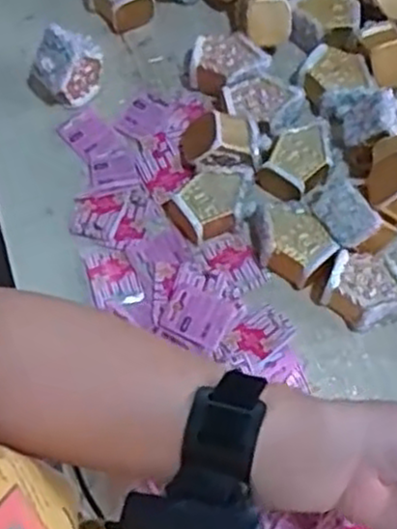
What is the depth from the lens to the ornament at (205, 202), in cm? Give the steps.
Edges: (180, 232), (244, 177)
Actual span across the view ≈ 8.4 cm
Apparent span = √((244 - 180)² + (232 - 177)²) = 84 px
Focal length ≈ 740 px
Distance from the camera = focal length · actual span / apparent span = 740 · 8.4 / 84 = 74.0 cm
